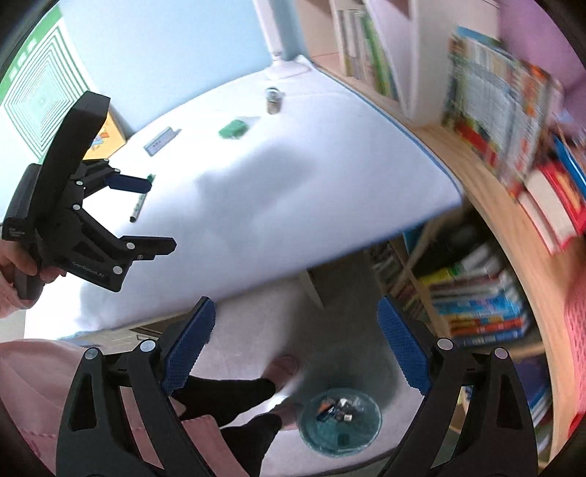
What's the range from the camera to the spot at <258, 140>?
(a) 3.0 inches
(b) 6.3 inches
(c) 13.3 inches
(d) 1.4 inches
(c) 13.3 inches

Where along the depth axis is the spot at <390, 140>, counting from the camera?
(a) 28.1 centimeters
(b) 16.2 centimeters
(a) 28.1 centimeters

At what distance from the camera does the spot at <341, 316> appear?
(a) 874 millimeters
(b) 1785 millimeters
(a) 874 millimeters

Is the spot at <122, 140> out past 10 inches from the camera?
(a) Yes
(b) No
(a) Yes

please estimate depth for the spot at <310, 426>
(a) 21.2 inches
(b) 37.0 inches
(a) 21.2 inches

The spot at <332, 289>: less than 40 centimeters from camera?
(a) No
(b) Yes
(a) No

